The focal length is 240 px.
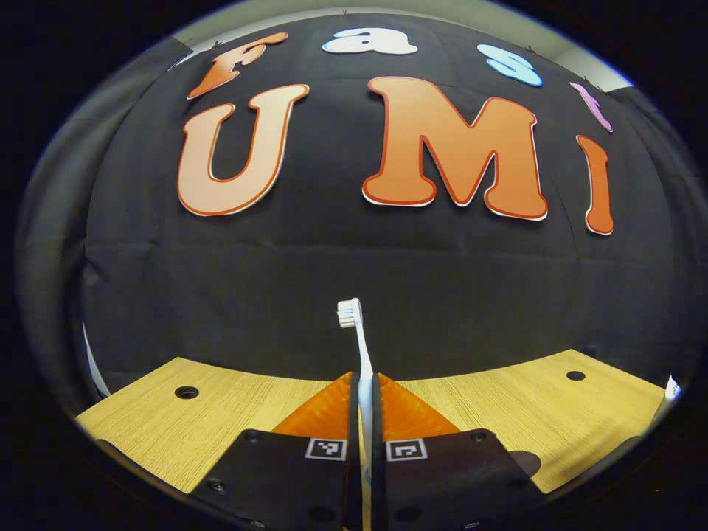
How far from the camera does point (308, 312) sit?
430mm

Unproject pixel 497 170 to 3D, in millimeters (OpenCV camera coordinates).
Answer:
(276, -213, 364)

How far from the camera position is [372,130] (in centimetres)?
35.6

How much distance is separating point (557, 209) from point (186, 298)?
87.7cm

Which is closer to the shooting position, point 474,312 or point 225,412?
point 225,412

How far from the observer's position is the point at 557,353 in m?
0.43

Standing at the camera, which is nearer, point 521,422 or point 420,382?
point 521,422

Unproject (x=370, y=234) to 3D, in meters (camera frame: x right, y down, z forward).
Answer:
(0.028, -0.059, 0.398)

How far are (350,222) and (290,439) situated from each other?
36.8 centimetres

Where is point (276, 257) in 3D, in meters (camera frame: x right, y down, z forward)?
(-0.139, -0.018, 0.410)

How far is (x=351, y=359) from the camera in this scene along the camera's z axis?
44.7 centimetres

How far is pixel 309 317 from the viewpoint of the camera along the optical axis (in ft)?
1.42

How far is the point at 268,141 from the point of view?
14.21 inches

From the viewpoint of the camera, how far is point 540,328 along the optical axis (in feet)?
1.43

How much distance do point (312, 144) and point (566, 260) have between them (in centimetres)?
62.7

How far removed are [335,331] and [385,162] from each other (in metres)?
0.36

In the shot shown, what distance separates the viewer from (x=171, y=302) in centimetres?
43.4

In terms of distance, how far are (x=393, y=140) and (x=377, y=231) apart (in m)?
0.19

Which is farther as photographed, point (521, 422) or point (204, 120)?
point (204, 120)

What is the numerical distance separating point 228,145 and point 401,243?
1.315 feet

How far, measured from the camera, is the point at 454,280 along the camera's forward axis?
41.2 centimetres
